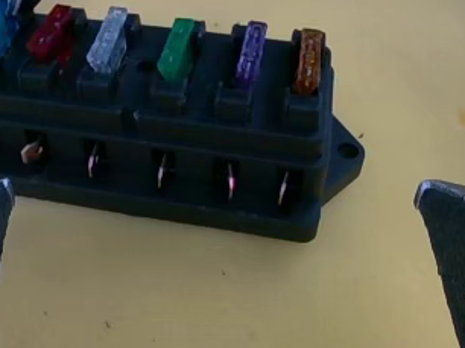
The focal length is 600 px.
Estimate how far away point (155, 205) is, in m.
0.152
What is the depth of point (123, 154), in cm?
15.0
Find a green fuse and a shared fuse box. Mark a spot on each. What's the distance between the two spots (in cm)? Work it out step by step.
Green fuse: at (175, 63), depth: about 14.3 cm
Shared fuse box: at (117, 114), depth: about 14.2 cm
Difference across the image: about 1.9 cm
Depth difference = 14.3 - 14.2 = 0.1 cm
Distance = sqrt(difference across the image^2 + depth difference^2) = sqrt(1.9^2 + 0.1^2) = 1.9 cm
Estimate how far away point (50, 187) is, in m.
0.156
